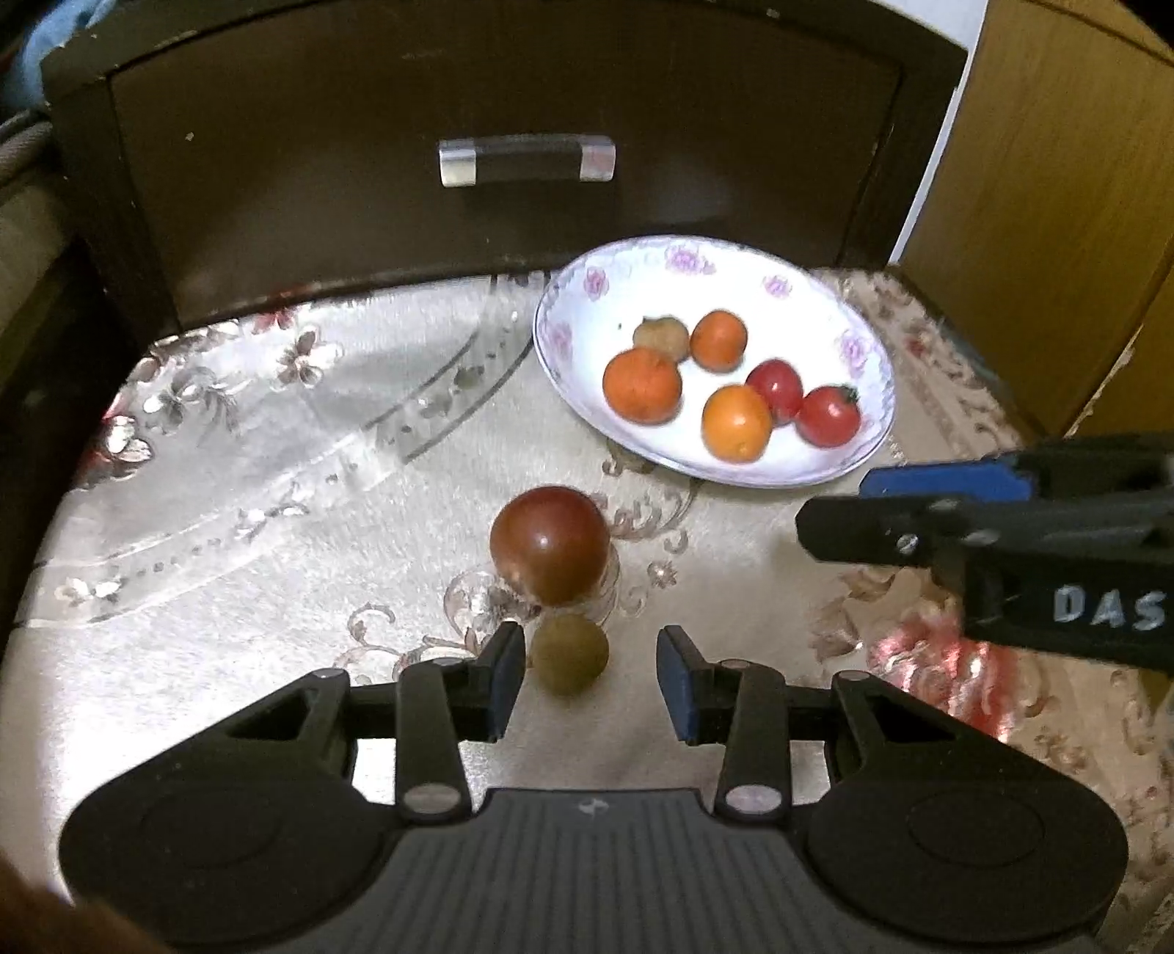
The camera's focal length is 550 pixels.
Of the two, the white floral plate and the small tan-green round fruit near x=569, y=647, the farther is the white floral plate.
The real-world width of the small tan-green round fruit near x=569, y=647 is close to 0.026 meters.
